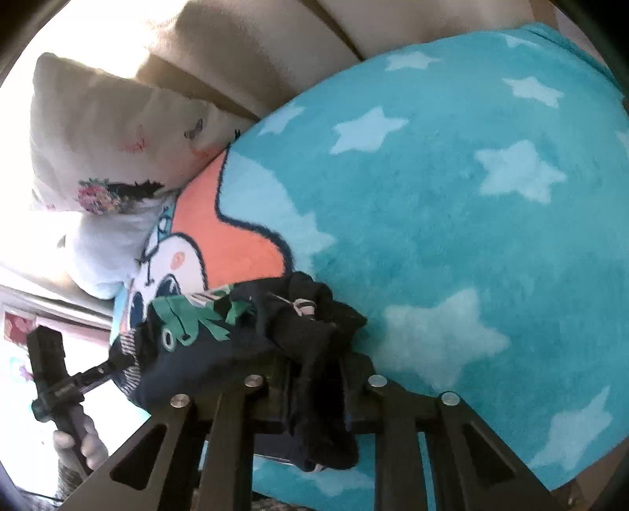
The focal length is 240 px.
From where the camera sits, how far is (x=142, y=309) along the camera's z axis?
35.8 cm

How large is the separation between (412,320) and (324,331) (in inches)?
2.24

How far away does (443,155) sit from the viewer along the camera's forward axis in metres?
0.135

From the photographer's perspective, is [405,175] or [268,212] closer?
[405,175]

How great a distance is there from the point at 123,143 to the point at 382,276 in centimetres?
30.6

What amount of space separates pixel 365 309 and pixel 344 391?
7.5 cm

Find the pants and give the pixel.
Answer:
(315, 334)

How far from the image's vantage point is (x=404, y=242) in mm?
141

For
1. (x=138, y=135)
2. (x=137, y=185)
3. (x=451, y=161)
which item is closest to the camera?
(x=451, y=161)

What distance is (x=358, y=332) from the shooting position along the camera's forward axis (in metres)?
0.144

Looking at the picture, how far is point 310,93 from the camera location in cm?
22.7

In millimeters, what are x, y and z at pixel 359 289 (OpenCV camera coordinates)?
(31, 14, 150)

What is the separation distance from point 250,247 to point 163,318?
13.1cm

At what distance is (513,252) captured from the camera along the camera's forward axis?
0.101m

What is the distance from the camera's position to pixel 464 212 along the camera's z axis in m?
0.123

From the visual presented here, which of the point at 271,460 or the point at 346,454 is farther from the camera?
the point at 271,460

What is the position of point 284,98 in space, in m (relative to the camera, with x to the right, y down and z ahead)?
(-0.036, -0.222, 0.263)

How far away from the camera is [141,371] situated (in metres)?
0.241
